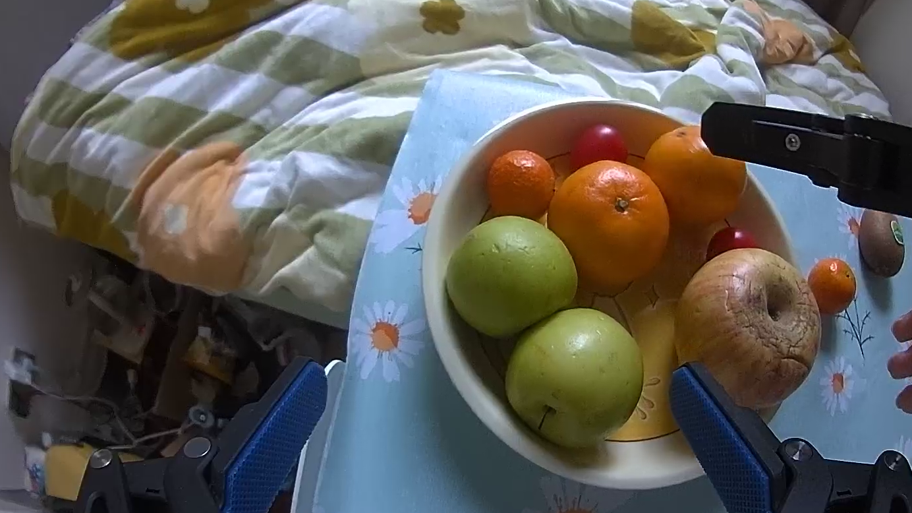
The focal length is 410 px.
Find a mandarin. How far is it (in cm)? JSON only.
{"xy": [607, 211], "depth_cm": 16.9}
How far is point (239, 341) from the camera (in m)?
0.607
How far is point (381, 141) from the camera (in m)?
0.402
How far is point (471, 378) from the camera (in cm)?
15.1
